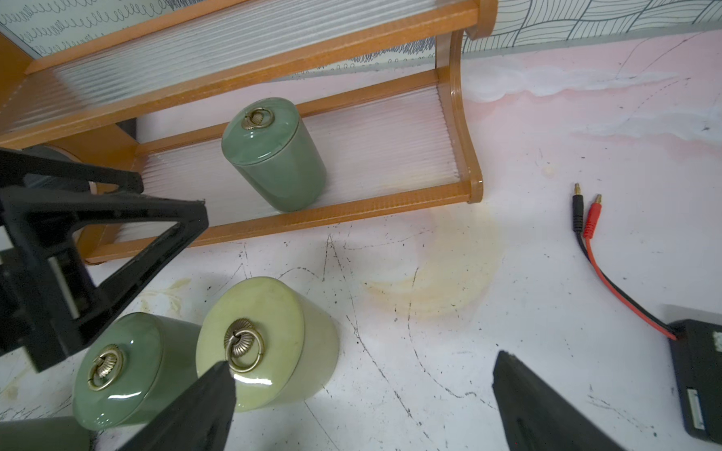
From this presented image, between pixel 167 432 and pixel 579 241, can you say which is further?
pixel 579 241

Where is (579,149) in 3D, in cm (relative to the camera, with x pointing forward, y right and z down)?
(28.0, 22.8, -7.4)

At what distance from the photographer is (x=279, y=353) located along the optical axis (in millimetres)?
174

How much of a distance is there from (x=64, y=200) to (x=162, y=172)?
36.4 cm

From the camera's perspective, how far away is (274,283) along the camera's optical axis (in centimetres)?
19.9

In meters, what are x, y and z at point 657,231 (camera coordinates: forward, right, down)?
(0.232, 0.254, 0.005)

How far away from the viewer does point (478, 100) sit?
0.340 metres

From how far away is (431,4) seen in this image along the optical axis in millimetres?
179

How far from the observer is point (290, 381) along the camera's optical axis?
0.570 feet

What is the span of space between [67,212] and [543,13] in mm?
505

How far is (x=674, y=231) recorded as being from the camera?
0.228 metres

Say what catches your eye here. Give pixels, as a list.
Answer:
- black charger board [713, 380]

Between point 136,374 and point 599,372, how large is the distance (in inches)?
13.29

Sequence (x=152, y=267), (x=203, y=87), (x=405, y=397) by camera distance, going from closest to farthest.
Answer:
1. (x=152, y=267)
2. (x=203, y=87)
3. (x=405, y=397)

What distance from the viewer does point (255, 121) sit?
0.243 meters

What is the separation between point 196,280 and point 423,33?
0.331 m

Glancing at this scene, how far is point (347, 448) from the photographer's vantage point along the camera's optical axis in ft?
0.719

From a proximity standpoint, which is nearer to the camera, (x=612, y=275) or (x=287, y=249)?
(x=612, y=275)
